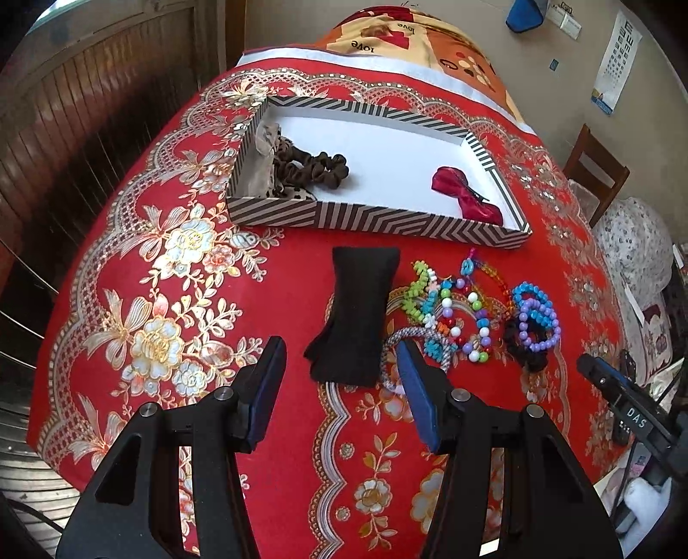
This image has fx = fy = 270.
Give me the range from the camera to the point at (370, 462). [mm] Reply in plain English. Looks like 156 mm.
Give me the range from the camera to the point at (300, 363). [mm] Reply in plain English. Looks like 184 mm.
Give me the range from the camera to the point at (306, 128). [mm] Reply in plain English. Looks like 322 mm.
